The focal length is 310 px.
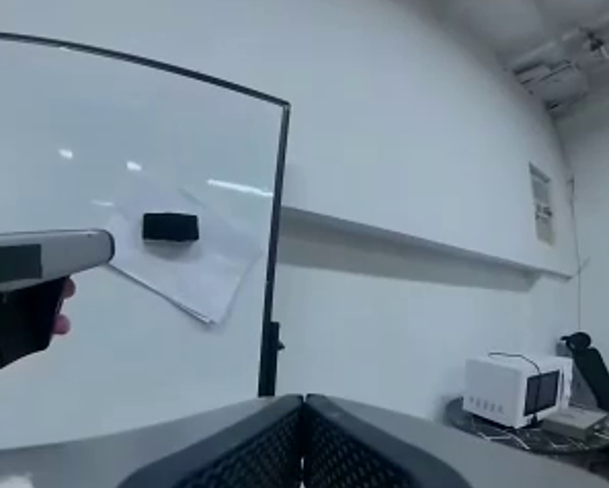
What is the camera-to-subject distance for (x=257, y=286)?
0.69m

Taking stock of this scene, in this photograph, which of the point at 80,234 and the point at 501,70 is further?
the point at 501,70

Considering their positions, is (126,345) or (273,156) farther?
(273,156)

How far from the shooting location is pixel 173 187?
0.63m

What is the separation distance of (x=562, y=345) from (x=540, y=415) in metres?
1.41

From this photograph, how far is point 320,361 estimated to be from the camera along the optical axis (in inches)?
42.03

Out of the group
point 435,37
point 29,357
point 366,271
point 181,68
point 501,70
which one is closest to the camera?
point 29,357

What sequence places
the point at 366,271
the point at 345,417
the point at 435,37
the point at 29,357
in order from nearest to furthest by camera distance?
the point at 345,417, the point at 29,357, the point at 366,271, the point at 435,37

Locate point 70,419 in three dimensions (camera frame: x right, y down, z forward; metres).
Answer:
(-0.455, 0.334, 0.469)

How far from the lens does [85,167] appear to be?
0.55 metres

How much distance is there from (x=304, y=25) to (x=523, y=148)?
5.607ft

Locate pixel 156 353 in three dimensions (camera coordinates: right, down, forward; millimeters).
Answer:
(-297, 218, 570)

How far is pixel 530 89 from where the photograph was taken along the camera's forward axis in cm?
212.8

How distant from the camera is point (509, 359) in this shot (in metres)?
1.10

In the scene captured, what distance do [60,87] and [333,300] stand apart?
1027 millimetres

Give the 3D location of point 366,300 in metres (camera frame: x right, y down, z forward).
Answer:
(0.242, 0.222, 1.195)

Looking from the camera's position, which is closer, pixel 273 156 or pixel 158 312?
pixel 158 312

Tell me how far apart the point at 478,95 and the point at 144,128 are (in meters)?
1.84

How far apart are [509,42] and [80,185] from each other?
267.6 cm

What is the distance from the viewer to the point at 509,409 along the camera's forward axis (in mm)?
964

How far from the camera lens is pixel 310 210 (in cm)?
94.9

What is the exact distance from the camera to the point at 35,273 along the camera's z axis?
156 millimetres

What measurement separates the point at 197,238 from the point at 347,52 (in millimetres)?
1022
